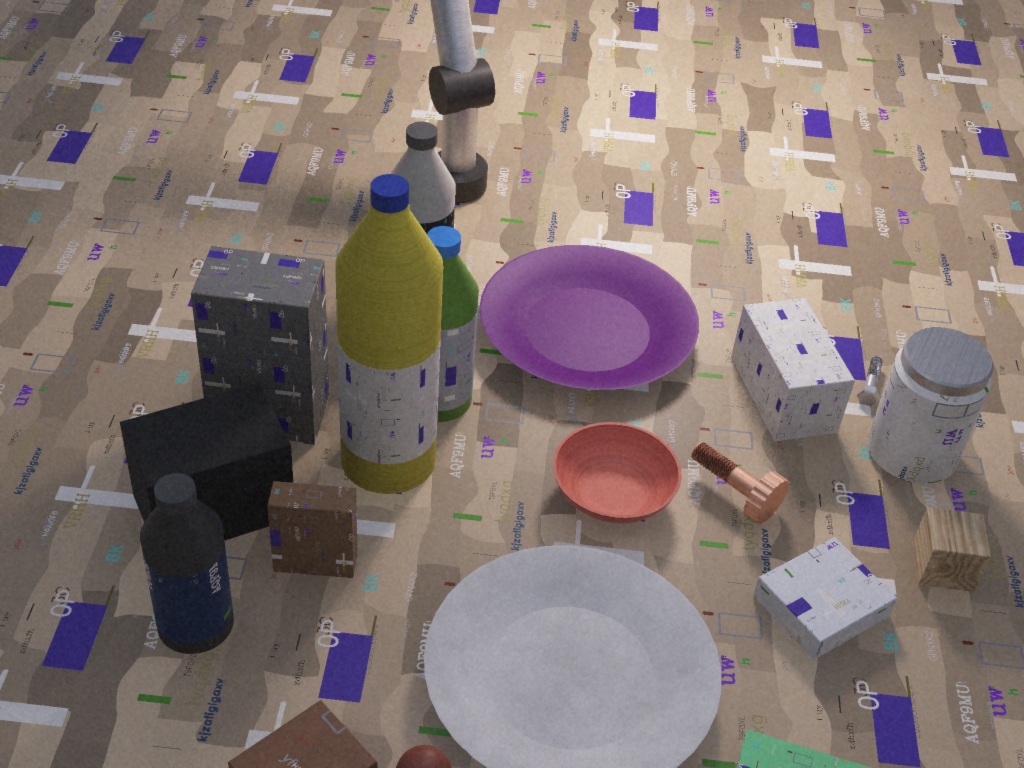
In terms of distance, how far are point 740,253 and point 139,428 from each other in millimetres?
713

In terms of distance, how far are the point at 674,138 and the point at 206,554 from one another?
0.90 metres

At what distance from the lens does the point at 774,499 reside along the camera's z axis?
1241 millimetres

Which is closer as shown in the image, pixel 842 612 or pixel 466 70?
pixel 842 612

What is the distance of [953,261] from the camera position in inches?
61.41

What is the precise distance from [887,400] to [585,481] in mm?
290

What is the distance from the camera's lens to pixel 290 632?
1136 mm

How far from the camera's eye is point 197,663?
1108mm

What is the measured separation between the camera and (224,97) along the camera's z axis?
1704 millimetres

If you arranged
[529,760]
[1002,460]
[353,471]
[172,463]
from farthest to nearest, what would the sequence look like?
1. [1002,460]
2. [353,471]
3. [172,463]
4. [529,760]

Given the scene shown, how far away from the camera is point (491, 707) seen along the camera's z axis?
1.09 m

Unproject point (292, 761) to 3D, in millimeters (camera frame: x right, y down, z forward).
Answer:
(-163, 280, 1019)

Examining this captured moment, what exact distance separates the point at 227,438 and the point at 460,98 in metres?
0.52

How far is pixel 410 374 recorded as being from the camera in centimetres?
115.5

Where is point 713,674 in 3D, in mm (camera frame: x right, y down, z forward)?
(162, 234, 1107)

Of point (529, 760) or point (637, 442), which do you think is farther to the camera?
point (637, 442)

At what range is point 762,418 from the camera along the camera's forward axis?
1355 mm
